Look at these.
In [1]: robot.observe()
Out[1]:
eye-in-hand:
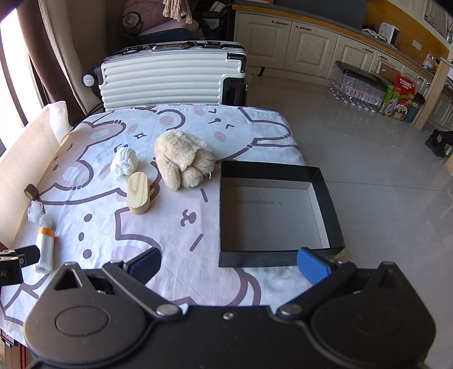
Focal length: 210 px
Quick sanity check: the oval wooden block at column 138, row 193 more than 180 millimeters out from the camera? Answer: yes
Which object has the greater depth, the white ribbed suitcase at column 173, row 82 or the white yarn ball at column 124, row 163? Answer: the white ribbed suitcase
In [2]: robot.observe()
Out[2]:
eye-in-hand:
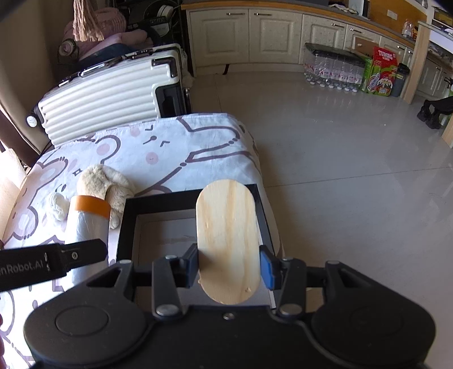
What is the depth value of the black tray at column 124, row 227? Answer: ~274 millimeters
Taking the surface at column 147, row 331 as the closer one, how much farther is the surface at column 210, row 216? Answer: ~92 millimeters
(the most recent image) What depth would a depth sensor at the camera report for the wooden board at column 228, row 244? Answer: ~132 millimeters
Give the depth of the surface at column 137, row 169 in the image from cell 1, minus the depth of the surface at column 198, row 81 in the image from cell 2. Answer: -724 millimeters
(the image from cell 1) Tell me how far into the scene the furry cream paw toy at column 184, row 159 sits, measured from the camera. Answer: ~400 millimeters
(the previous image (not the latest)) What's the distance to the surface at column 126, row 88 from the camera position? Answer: ~563 millimeters
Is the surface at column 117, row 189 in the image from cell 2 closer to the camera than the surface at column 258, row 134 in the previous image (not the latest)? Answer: yes
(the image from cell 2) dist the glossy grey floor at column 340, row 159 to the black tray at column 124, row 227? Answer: ~726 millimeters
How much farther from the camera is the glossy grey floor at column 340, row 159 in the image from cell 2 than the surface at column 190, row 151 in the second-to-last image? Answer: 298 millimeters
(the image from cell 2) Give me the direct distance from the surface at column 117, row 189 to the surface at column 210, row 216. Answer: ~264 millimeters
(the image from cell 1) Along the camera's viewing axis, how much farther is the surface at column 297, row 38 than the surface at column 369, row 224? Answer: ~458 millimeters
